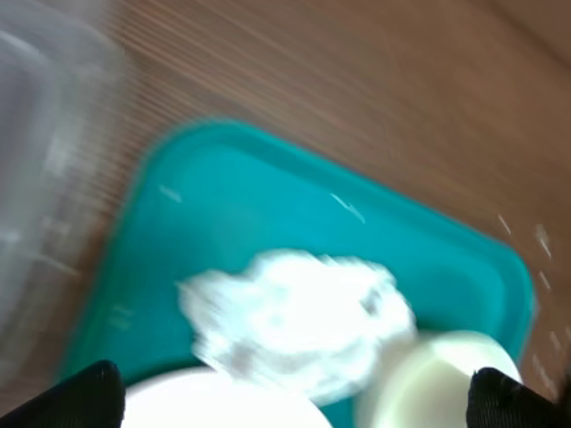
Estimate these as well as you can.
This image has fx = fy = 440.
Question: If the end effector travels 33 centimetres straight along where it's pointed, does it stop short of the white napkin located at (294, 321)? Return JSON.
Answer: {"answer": false}

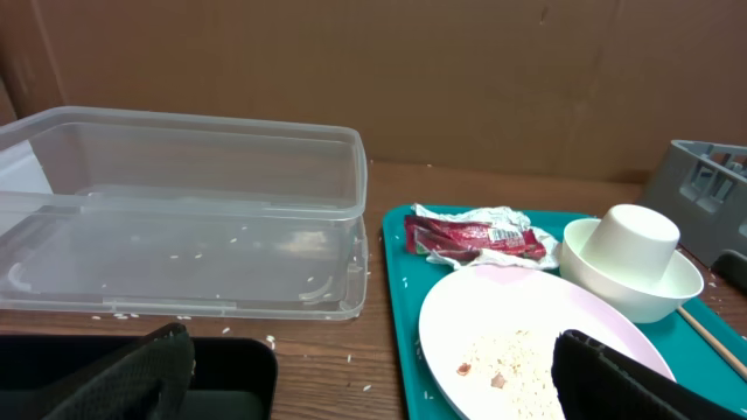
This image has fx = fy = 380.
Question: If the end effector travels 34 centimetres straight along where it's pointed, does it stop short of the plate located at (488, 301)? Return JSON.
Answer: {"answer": false}

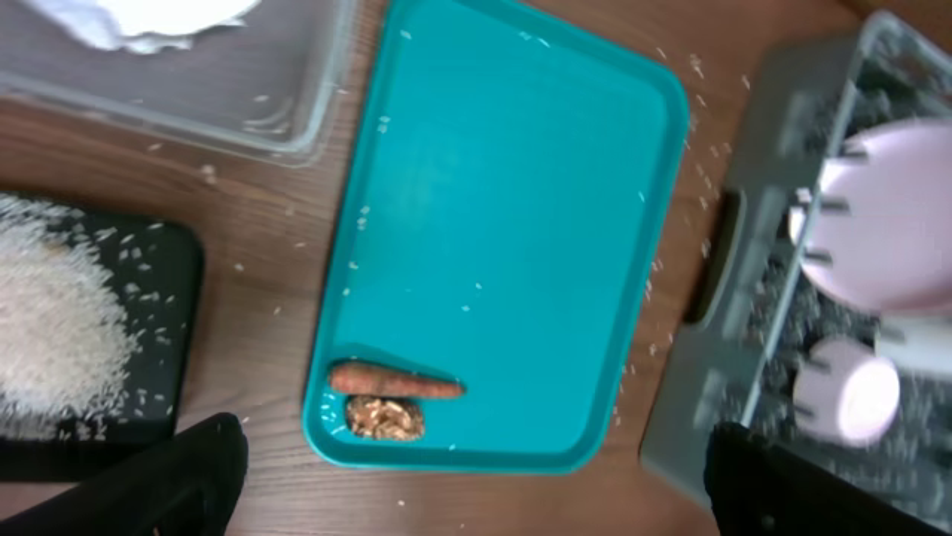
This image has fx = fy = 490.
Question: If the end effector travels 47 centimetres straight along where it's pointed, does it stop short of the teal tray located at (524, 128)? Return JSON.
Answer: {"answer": false}

